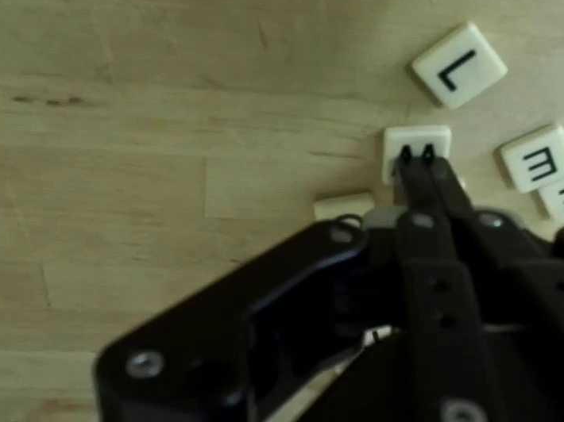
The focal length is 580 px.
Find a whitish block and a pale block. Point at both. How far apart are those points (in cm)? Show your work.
Whitish block: pixel (459, 66), depth ≈ 15.3 cm
Pale block: pixel (537, 155), depth ≈ 17.1 cm
Gap across the image ≈ 3.6 cm
Depth gap = 17.1 - 15.3 = 1.8 cm
Total distance = √(gap across the image² + depth gap²) = √(3.6² + 1.8²) = 4.0 cm
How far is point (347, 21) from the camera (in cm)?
14.7
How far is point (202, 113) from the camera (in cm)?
16.0
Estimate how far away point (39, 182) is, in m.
0.17
